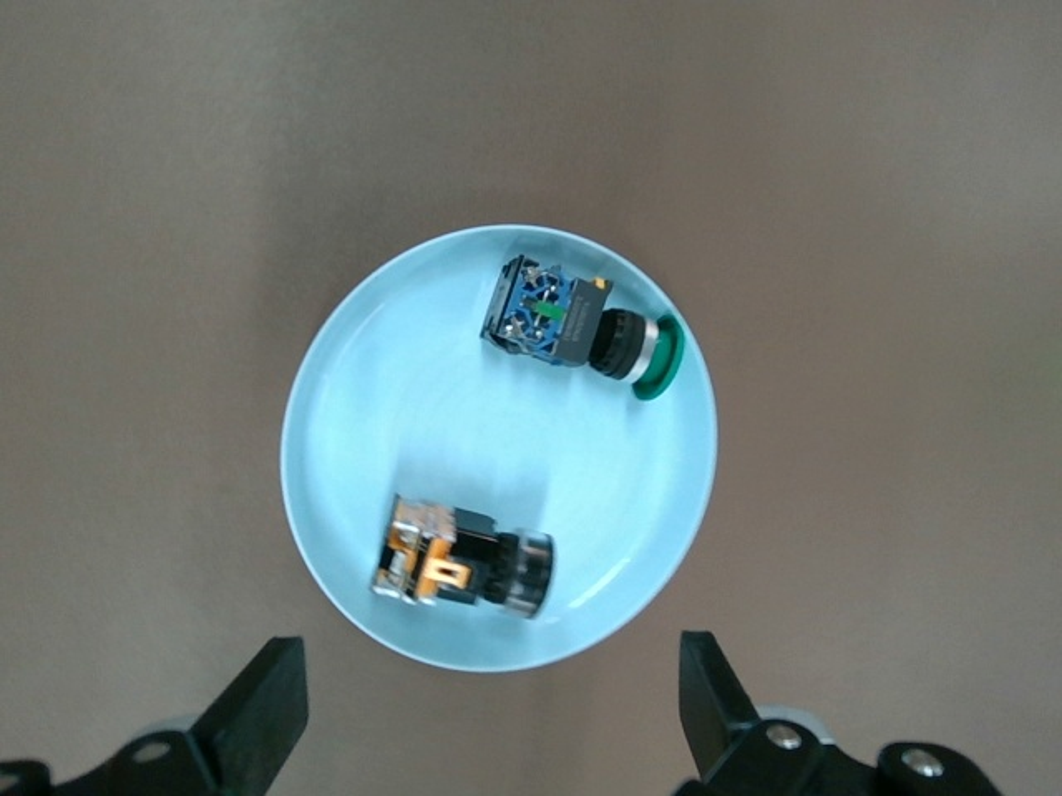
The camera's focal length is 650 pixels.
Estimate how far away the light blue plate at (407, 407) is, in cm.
26.9
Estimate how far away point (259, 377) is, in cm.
24.5
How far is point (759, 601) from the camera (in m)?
0.333
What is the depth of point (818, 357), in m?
0.330
